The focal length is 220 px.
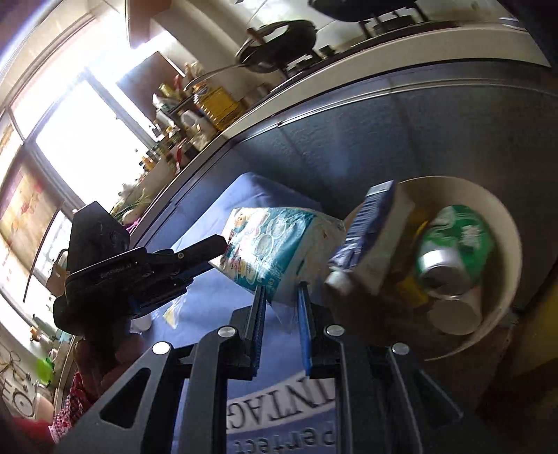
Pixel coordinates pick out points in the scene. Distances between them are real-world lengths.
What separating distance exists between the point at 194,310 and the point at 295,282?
0.698 feet

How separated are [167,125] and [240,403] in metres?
1.430

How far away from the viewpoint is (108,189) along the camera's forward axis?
111.2cm

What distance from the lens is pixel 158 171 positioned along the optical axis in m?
1.177

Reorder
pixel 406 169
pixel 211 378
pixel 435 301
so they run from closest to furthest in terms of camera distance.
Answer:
1. pixel 211 378
2. pixel 435 301
3. pixel 406 169

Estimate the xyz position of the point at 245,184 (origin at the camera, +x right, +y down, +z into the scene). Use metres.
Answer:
(-0.077, -0.114, 0.450)

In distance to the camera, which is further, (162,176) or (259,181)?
(162,176)

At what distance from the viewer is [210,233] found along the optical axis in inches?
15.67

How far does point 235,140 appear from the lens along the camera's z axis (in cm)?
87.4

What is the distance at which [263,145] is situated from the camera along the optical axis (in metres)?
0.762

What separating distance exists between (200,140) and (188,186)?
1.138 ft

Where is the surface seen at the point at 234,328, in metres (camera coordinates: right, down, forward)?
(-0.019, 0.036, 0.079)

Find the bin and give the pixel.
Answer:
(502, 314)

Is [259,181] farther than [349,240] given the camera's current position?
Yes

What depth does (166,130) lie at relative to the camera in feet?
3.695

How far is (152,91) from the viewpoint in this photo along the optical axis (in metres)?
1.057

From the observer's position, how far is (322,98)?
407 millimetres

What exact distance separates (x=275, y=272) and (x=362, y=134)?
0.431 meters
